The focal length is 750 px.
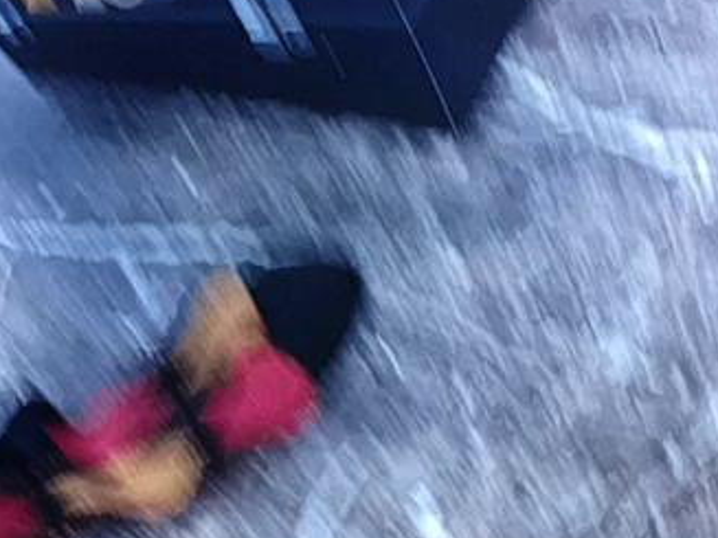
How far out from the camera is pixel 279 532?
0.822 feet

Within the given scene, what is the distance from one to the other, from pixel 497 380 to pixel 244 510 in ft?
0.331

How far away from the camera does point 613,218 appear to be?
0.874 ft

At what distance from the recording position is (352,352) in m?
0.280

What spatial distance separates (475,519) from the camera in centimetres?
22.8

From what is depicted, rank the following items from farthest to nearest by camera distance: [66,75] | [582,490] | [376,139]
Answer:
[66,75] > [376,139] > [582,490]

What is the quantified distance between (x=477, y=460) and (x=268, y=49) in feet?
0.619

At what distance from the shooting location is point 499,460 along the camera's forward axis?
0.236 metres

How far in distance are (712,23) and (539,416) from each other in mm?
191

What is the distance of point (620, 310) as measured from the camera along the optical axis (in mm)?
247

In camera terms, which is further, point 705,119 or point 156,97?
point 156,97

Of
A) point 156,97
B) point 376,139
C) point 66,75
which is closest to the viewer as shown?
point 376,139

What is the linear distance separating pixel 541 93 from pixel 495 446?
6.11 inches

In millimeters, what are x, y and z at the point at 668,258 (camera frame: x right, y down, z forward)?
(109, -3, 250)

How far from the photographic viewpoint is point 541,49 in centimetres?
32.6

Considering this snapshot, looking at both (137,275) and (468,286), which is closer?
(468,286)

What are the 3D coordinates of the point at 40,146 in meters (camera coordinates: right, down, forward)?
(-0.206, -0.080, 0.454)

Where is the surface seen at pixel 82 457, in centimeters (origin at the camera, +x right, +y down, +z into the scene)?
(-9.9, 6.9, 25.4)

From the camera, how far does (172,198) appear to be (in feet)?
1.211

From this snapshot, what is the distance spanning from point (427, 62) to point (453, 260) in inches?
2.94

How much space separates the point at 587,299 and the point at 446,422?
0.211 feet

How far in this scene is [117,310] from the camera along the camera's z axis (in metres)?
0.342

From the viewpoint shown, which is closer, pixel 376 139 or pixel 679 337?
pixel 679 337
